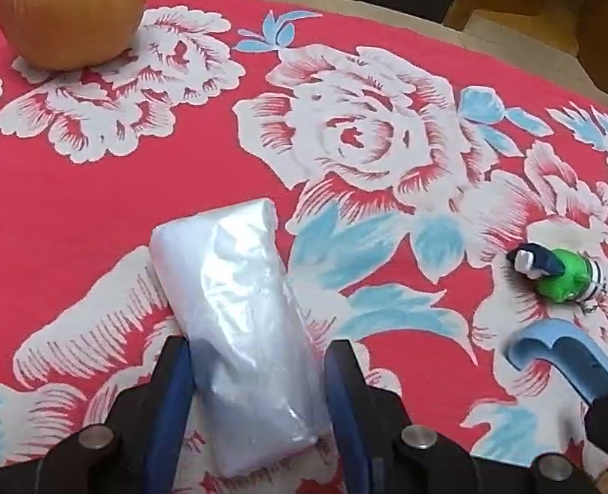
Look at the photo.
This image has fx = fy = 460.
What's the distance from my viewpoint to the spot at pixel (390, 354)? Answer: Looks like 5.7 inches.
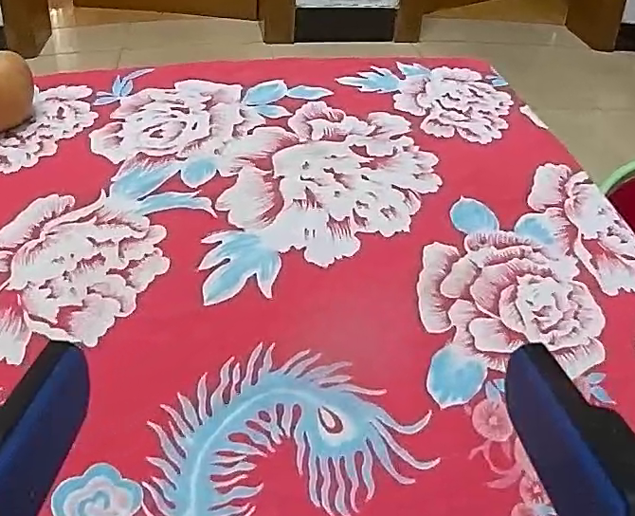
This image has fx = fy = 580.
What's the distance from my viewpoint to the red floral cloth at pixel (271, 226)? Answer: Looks like 13.7 inches.
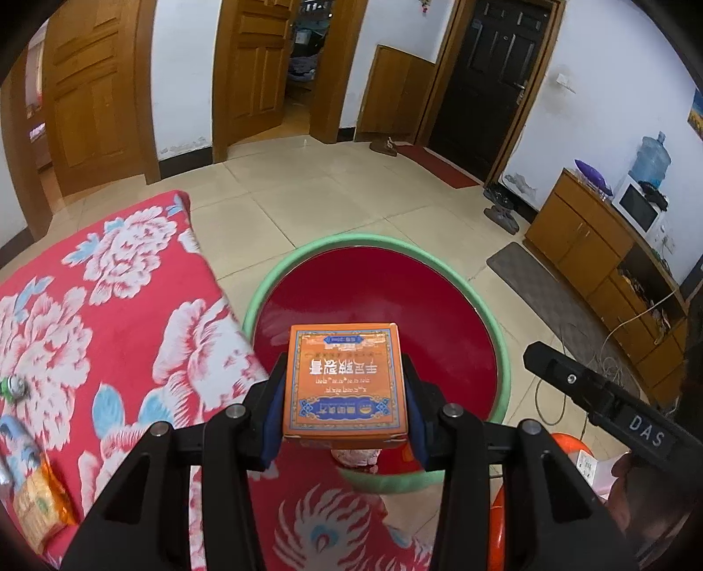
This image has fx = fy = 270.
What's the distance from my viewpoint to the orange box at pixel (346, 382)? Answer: Looks like 3.7 inches.
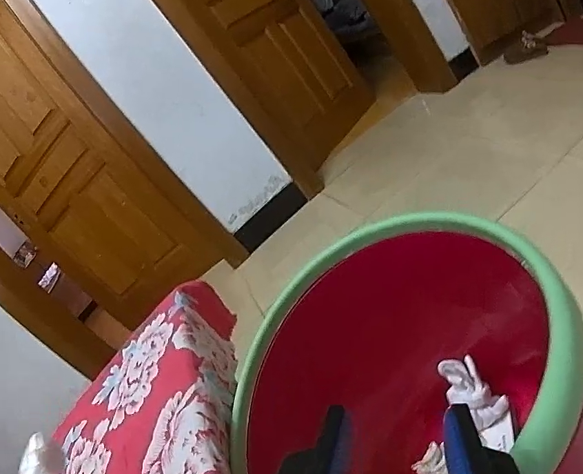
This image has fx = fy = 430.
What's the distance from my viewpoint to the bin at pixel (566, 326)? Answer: Looks like 6.0 inches.
